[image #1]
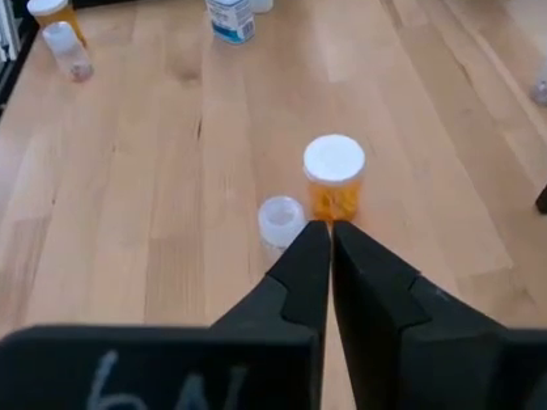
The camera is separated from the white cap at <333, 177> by thirty centimetres.
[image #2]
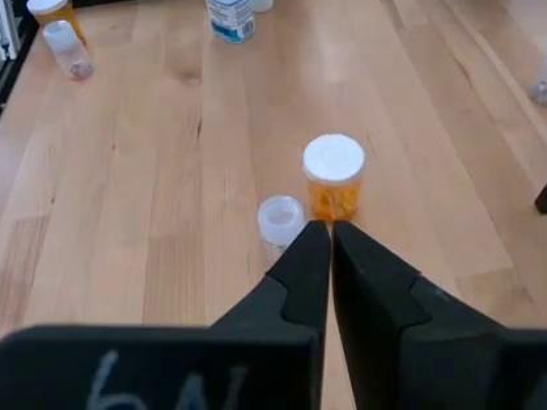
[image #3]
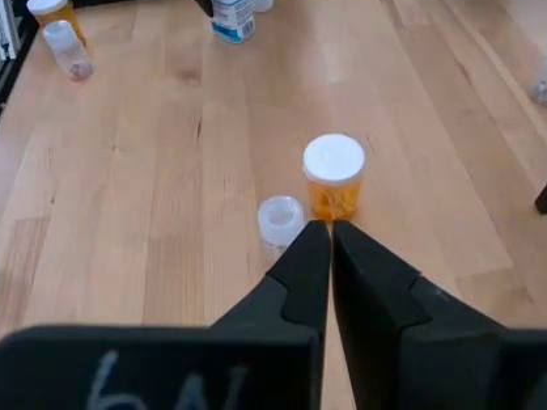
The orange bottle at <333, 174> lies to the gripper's right.
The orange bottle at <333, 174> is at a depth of thirty centimetres.
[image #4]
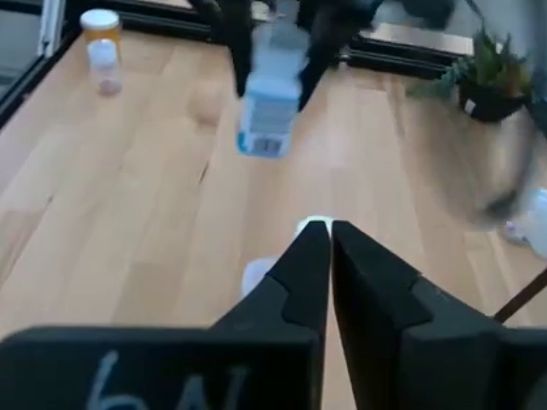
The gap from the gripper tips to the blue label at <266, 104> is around eighteen centimetres.
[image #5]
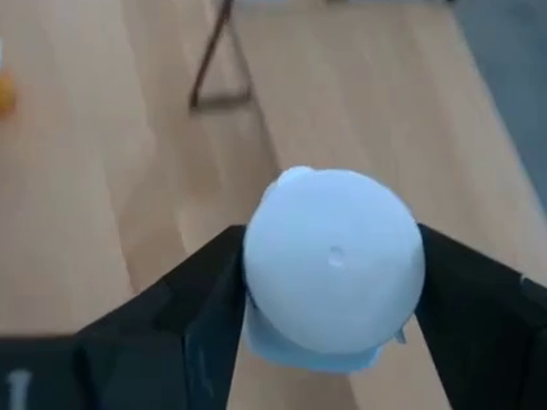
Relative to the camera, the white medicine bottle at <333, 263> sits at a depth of nine centimetres.
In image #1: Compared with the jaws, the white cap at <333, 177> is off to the right.
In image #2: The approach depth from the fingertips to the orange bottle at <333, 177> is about nineteen centimetres.
